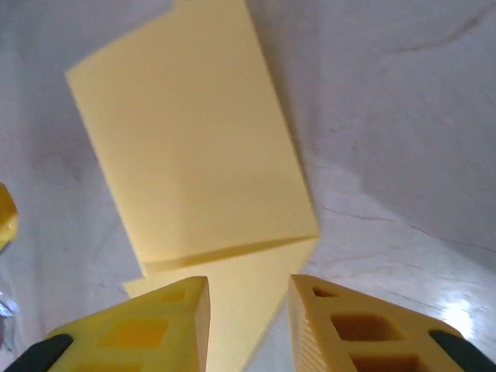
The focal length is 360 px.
What lateral offset separates the paper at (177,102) from the gripper's fingertips (cm)? A rough figure will do. Return JSON. Positive means right.
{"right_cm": -3}
Distance from the jaw tips to the paper along the approach axis (cm)? A rough figure will do. Return JSON.
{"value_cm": 8}
